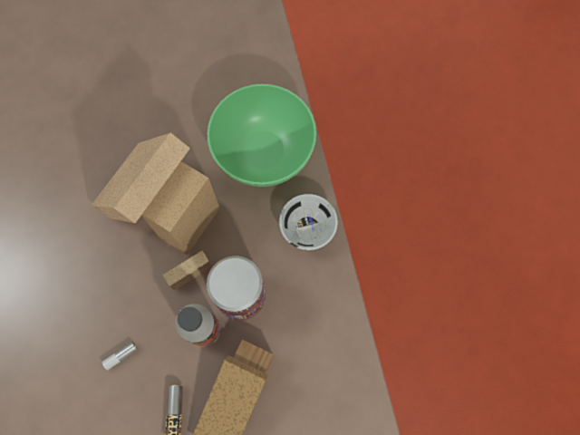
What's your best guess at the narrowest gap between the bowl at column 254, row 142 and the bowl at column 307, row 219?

about 2.8 cm

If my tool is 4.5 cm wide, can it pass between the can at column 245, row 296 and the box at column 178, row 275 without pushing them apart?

no

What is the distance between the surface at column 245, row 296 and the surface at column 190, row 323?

about 8.0 cm

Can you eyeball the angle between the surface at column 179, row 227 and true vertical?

about 1 deg

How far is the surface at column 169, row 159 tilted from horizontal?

about 32 deg

